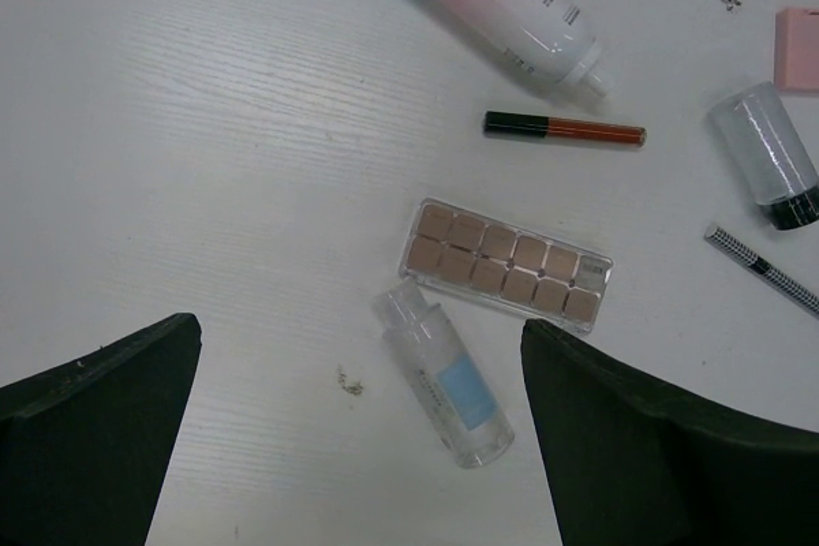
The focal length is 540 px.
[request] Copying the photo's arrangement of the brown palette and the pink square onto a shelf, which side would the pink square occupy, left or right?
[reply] right
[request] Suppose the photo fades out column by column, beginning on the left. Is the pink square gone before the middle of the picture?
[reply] no
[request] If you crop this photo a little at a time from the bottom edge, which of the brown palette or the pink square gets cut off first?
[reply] the brown palette
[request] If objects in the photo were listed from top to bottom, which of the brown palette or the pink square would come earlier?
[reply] the pink square
